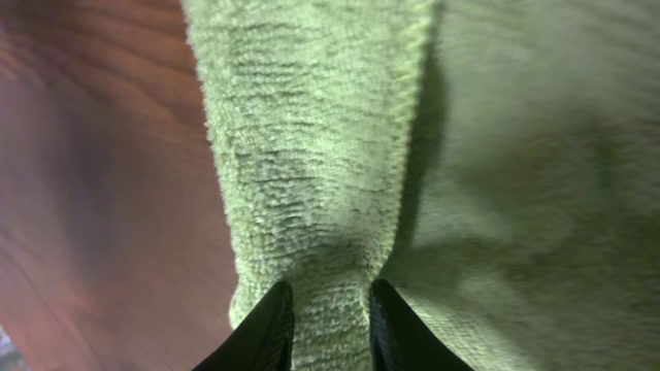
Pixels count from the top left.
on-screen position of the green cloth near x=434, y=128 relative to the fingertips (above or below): above
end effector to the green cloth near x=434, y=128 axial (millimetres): 16
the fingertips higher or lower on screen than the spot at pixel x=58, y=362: higher
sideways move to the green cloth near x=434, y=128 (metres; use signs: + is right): 0.029
